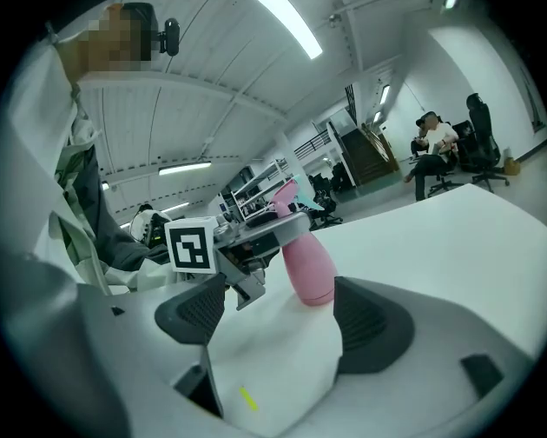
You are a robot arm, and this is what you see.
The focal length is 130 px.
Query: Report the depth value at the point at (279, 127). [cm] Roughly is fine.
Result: 272 centimeters
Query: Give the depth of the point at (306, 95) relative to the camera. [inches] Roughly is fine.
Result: 82 inches
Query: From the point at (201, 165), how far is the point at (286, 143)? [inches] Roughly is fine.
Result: 79 inches
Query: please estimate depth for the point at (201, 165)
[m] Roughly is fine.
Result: 2.57 meters
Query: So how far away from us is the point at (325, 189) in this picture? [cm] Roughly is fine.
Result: 244 centimeters
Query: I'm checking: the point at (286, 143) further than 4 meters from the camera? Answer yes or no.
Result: no
